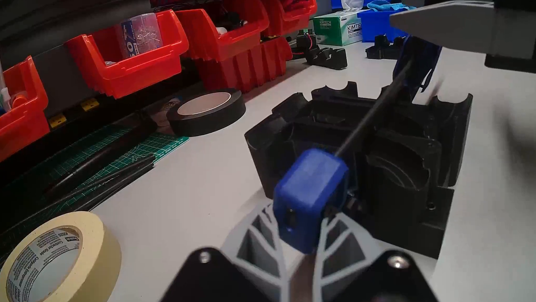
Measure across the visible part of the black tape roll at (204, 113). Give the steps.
Physical span ~ 10.3 cm
Opposite edges: (170, 123), (244, 102)
Apparent span = sqrt((244 - 170)**2 + (123 - 102)**2) = 77 px
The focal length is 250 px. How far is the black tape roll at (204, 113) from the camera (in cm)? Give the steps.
Distance from the camera = focal length * physical span / apparent span = 250 * 10.3 / 77 = 33.4 cm
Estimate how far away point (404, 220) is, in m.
0.135
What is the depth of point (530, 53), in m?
0.112
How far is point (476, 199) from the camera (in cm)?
16.4
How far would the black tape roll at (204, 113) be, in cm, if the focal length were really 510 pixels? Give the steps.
Distance from the camera = focal length * physical span / apparent span = 510 * 10.3 / 77 = 68.2 cm
